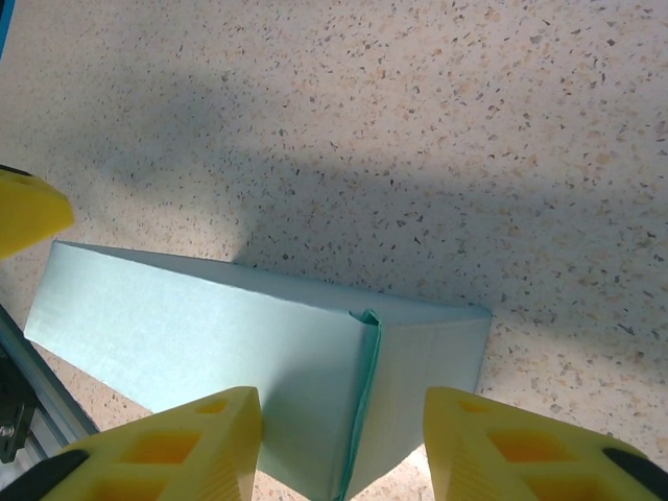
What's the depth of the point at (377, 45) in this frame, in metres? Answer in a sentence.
Along the camera's viewing axis, the point at (377, 45) is 0.21 metres out.

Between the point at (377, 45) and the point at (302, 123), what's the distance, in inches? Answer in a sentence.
From the point at (377, 45) to the point at (302, 123) it is 2 inches.

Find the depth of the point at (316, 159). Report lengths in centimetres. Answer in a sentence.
The z-distance from the camera to the point at (316, 159) is 23 centimetres.

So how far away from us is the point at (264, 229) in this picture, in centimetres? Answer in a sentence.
Seen from the camera, the point at (264, 229) lies at a depth of 24 centimetres.

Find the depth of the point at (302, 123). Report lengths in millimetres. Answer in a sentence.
In this image, the depth of the point at (302, 123) is roughly 234 millimetres.

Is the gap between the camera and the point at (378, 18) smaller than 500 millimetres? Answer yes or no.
Yes.

